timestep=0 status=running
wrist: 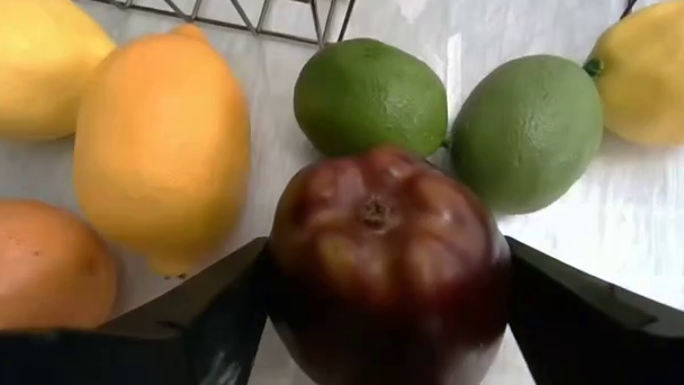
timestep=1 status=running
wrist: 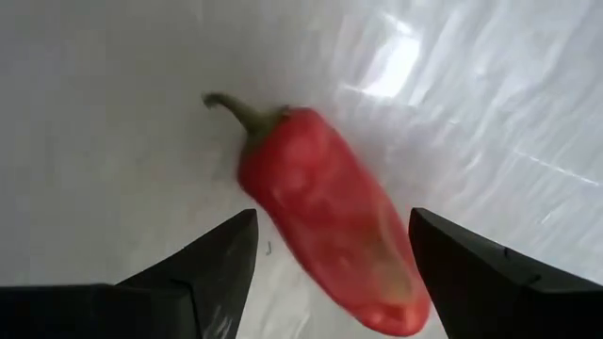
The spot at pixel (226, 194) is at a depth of 14 cm.
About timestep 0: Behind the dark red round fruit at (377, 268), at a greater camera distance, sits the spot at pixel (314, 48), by 9 cm.
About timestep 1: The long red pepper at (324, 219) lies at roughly 11 cm from the camera.
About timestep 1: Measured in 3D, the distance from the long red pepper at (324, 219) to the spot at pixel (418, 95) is 7 cm.
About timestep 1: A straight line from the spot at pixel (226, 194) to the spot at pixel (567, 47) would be 16 cm long.
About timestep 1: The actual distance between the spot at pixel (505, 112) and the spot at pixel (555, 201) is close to 6 cm.
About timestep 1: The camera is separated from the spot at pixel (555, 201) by 15 cm.
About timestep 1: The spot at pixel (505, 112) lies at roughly 14 cm from the camera.
